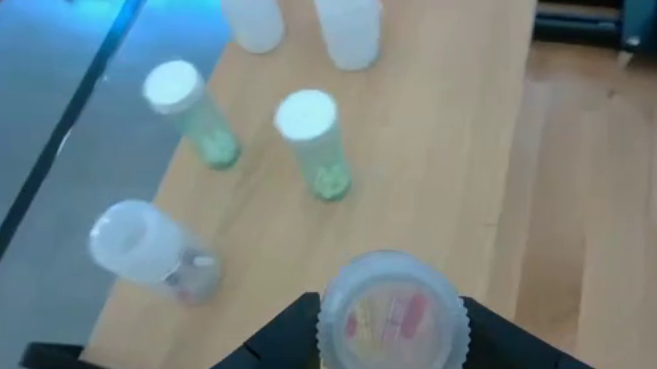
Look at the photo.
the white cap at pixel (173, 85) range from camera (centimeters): 20.1
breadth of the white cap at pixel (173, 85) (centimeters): 2.7
